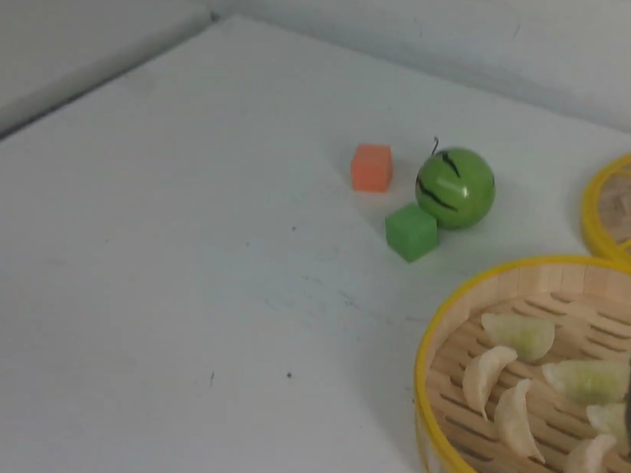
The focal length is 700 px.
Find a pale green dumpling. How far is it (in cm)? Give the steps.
Pixel: (589, 381)
Opposite edges: (586, 361), (586, 404)
Span in pixels = 404 − 361 = 43 px
Actual span ≈ 3.0 cm
Distance from the camera = focal length × actual span ÷ span in pixels = 700 × 3.0 ÷ 43 = 48.8 cm
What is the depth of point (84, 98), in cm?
96.4
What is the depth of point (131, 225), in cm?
73.4
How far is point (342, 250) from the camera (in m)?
0.68
